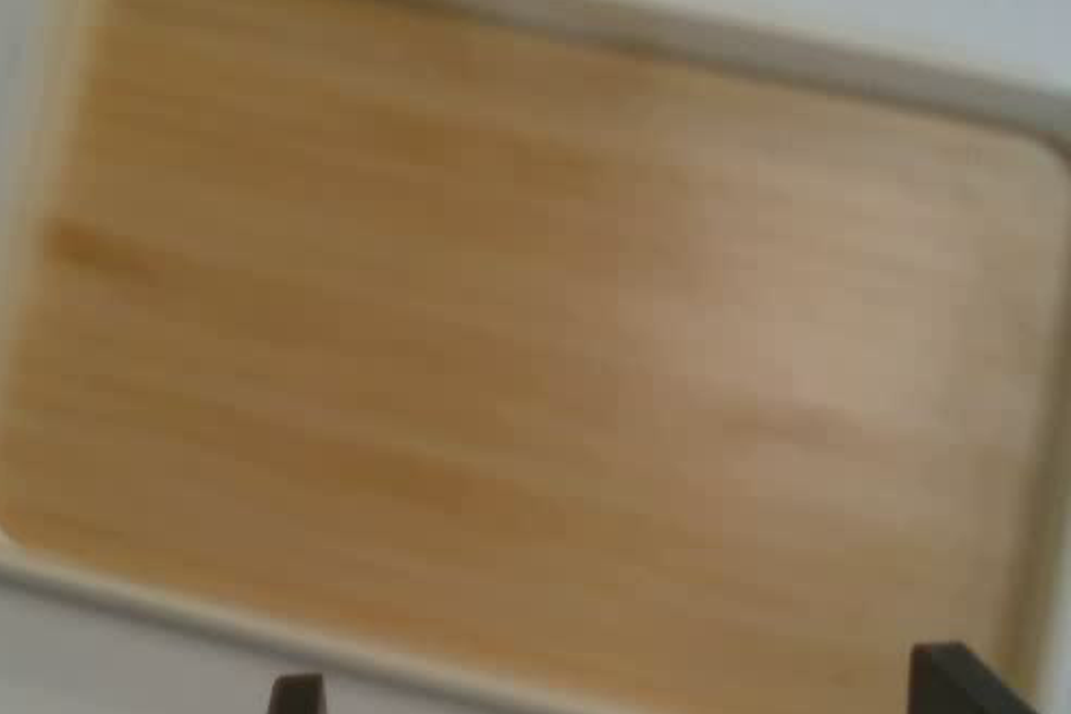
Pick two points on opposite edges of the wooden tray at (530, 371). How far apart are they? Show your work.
Real span ≈ 28.4 cm
Edge pixels: (35, 234), (1028, 488)
Span in pixels = √((1028 - 35)² + (488 - 234)²) = 1025 px
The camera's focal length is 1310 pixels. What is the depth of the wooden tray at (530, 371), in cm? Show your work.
Depth = focal length · real span / span in pixels = 1310 · 28.4 / 1025 = 36.3 cm
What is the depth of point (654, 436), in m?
0.364
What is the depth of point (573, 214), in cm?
37.2
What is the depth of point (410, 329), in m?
0.373
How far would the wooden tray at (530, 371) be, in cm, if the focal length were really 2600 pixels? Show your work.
Depth = focal length · real span / span in pixels = 2600 · 28.4 / 1025 = 72.0 cm
